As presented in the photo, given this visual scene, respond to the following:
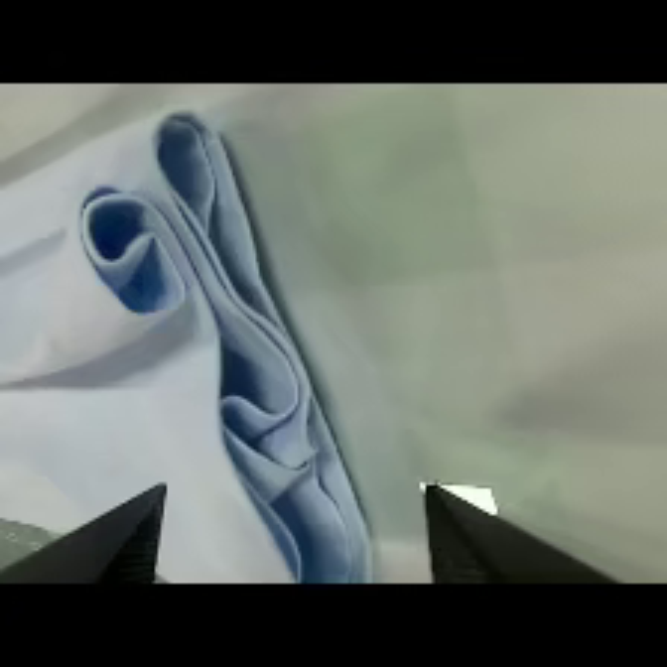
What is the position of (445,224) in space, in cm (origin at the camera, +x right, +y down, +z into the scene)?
(3.6, -3.3, 15.6)

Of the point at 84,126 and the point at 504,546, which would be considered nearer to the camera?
the point at 504,546

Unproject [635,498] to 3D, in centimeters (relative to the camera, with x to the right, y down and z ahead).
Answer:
(7.9, 2.9, 15.6)

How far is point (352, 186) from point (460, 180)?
0.093 ft

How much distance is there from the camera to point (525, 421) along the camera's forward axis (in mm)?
169

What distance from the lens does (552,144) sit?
0.13 metres

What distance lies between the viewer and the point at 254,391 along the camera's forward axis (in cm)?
22.0

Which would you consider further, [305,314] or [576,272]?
[305,314]

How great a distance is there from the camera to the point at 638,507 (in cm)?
15.7

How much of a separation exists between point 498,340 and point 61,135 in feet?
0.52

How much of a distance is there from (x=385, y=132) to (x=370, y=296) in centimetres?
4.3

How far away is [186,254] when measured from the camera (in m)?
0.20

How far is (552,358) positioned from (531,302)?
1.4cm

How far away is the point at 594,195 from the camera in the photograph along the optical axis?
0.13 meters

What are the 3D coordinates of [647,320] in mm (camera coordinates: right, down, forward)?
(71, -10, 136)

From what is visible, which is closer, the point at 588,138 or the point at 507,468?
the point at 588,138

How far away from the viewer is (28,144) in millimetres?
241

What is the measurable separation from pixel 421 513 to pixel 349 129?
0.11 metres

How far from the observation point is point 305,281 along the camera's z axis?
192 millimetres

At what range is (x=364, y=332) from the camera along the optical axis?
187 mm

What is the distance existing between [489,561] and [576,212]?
0.08m
